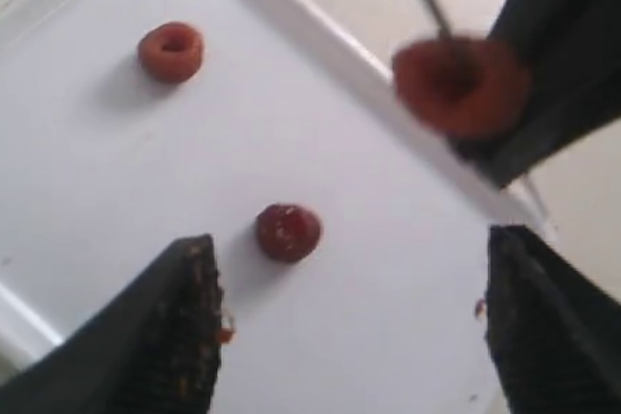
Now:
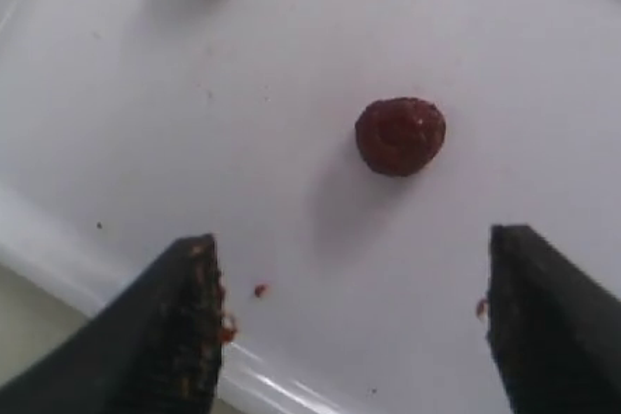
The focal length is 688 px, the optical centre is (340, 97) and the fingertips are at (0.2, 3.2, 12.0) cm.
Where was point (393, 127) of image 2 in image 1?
[291, 222]
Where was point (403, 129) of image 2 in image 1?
[298, 225]
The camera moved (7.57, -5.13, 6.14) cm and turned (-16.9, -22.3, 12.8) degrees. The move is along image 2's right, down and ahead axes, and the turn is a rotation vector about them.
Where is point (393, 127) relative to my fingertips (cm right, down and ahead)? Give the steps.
In image 1: (291, 222)
Lens distortion: small
With the camera's turn undone = (291, 222) rotated by (16.9, 22.3, -12.8) degrees = (573, -6)
Parallax in x = 573 − 393 = 180 px
Pixels from centre = 573 − 340 = 233 px
Depth = (focal length × move right − pixels from centre × move ahead) / parallax = (688 × 7.57 − 233 × 6.14) / 180 = (5208.16 − 1430.62) / 180 = 3777.54 / 180 = 21.0 cm
Right of the camera = (x − centre x) × depth / focal length = (393 − 340) × 21.0 / 688 = 1.6 cm
Down from the camera = (y − centre y) × depth / focal length = (127 − 97) × 21.0 / 688 = 0.9 cm
From the fingertips = (right, down, depth) − fingertips = (1.6, 0.9, 21.0) − (0.2, 3.2, 12.0) = (1.4, -2.3, 9.0) cm
Is that point where the fingertips would close? no
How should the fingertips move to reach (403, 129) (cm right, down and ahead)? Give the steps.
In image 1: (298, 225)
Lens distortion: small
With the camera's turn undone = (298, 225) rotated by (16.9, 22.3, -12.8) degrees = (581, -4)
Parallax in x = 581 − 403 = 178 px
Pixels from centre = 581 − 340 = 241 px
Depth = (focal length × move right − pixels from centre × move ahead) / parallax = (688 × 7.57 − 241 × 6.14) / 178 = (5208.16 − 1479.74) / 178 = 3728.42 / 178 = 20.9 cm
Right of the camera = (x − centre x) × depth / focal length = (403 − 340) × 20.9 / 688 = 1.9 cm
Down from the camera = (y − centre y) × depth / focal length = (129 − 97) × 20.9 / 688 = 1.0 cm
From the fingertips = (right, down, depth) − fingertips = (1.9, 1.0, 20.9) − (0.2, 3.2, 12.0) = (1.7, -2.2, 8.9) cm
Is that point where the fingertips would close? no
